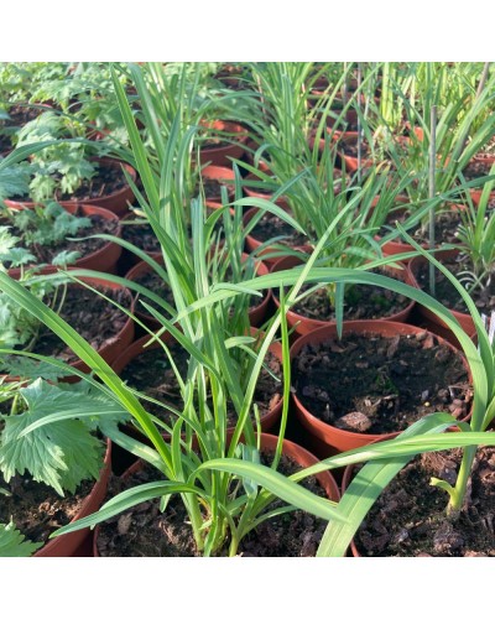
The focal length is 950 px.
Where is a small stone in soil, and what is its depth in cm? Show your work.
Pixel: (354, 422)
Opposite edges: (335, 421), (370, 422)
Apparent size = sqrt((370 - 335)^2 + (422 - 421)^2) = 35 px
True size ≈ 2.2 cm
Distance from the camera = focal length * true size / apparent size = 950 * 2.2 / 35 = 59.7 cm
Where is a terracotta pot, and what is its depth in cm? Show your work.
Pixel: (266, 448)
Opposite edges: (95, 528), (318, 461)
Apparent size = sqrt((318 - 95)^2 + (528 - 461)^2) = 233 px
True size ≈ 13.7 cm
Distance from the camera = focal length * true size / apparent size = 950 * 13.7 / 233 = 55.9 cm
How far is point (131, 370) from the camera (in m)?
0.64
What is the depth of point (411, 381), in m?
0.62
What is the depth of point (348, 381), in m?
0.62
